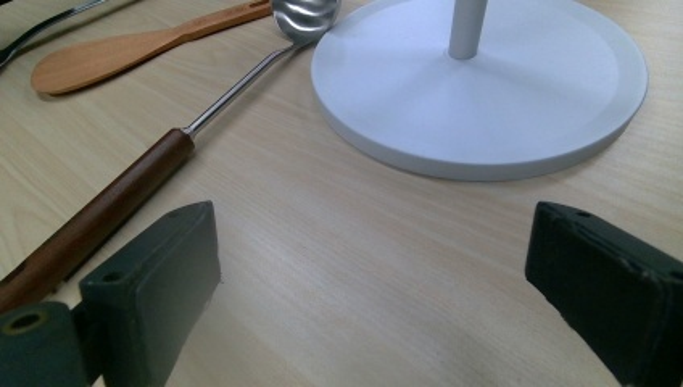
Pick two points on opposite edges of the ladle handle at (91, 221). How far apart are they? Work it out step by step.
Real size ~ 1.9 cm
Edge pixels: (81, 210), (107, 238)
Apparent size = sqrt((107 - 81)**2 + (238 - 210)**2) = 38 px
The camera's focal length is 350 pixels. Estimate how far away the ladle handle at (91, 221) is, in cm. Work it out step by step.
Distance from the camera = focal length * real size / apparent size = 350 * 1.9 / 38 = 17.5 cm
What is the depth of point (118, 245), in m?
0.18
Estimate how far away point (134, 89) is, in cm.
27.0
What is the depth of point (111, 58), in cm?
29.1
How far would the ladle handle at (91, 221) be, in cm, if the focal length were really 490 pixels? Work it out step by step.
Distance from the camera = focal length * real size / apparent size = 490 * 1.9 / 38 = 24.5 cm
